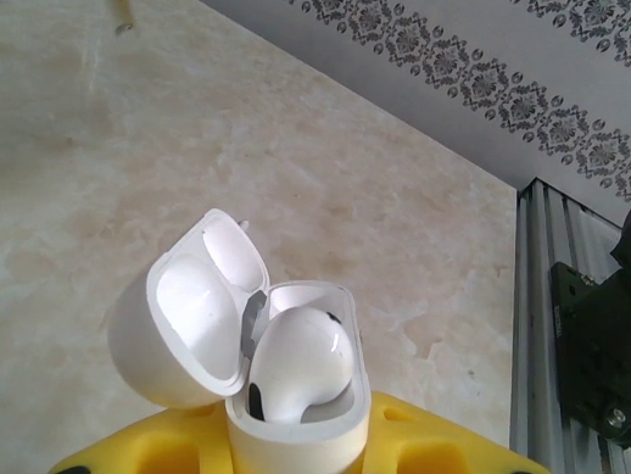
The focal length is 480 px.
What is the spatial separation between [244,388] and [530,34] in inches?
25.99

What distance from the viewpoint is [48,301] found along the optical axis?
9.44 inches

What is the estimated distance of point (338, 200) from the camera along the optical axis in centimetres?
42.7

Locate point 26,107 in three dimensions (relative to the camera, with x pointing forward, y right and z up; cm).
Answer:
(34.1, -21.2, 9.5)

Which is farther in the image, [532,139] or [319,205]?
[532,139]

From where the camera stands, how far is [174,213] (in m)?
0.328

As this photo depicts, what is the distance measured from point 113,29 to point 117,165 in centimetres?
22.9

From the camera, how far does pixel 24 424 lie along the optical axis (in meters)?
0.195

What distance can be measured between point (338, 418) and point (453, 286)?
1.175 ft

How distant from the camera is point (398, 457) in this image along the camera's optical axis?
2.63 inches

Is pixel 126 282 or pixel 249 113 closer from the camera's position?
pixel 126 282

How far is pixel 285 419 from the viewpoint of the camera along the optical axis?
0.067 m

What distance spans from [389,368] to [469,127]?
474mm

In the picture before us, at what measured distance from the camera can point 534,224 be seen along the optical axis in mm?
577

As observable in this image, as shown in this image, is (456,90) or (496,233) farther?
(456,90)

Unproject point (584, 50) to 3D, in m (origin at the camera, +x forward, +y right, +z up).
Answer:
(0.593, 0.325, 0.226)

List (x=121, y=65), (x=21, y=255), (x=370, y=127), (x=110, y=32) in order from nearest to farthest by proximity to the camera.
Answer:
(x=21, y=255) < (x=121, y=65) < (x=110, y=32) < (x=370, y=127)

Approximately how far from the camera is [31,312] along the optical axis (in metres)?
0.232

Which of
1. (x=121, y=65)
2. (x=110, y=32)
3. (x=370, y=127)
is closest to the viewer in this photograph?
(x=121, y=65)

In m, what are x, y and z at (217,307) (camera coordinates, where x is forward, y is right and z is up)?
(0.077, -0.016, -0.012)

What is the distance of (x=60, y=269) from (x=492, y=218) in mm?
435

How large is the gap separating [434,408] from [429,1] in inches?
20.82

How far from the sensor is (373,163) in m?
0.507
